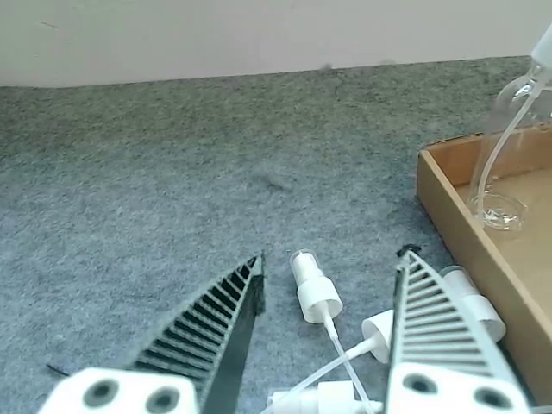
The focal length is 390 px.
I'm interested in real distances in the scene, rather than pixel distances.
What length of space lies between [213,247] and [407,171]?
15.9cm

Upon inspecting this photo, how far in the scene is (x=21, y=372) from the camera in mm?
229

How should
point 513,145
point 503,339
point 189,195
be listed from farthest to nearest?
point 189,195 → point 513,145 → point 503,339

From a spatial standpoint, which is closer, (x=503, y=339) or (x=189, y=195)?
(x=503, y=339)

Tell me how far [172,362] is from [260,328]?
149mm

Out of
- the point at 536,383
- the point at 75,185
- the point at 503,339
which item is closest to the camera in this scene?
the point at 536,383

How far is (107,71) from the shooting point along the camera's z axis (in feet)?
1.560

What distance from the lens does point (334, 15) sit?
398 mm

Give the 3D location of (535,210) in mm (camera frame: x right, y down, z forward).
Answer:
(171, 3, 258)

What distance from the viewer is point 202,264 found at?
0.875 ft

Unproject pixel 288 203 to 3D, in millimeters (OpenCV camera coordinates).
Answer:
(10, -2, 296)

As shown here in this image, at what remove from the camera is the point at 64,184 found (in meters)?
0.352

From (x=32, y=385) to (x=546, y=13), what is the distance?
51.4cm

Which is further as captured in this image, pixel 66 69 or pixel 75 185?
pixel 66 69

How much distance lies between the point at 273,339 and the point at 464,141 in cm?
17.6

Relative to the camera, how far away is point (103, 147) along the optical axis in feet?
1.268

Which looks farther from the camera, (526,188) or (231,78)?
(231,78)

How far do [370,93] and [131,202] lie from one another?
0.248 meters

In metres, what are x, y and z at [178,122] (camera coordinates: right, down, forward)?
(-0.100, -0.085, 0.399)

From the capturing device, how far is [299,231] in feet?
0.901

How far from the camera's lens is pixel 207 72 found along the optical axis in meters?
0.458

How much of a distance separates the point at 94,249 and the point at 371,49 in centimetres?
33.3

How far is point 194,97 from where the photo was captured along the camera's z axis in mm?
430
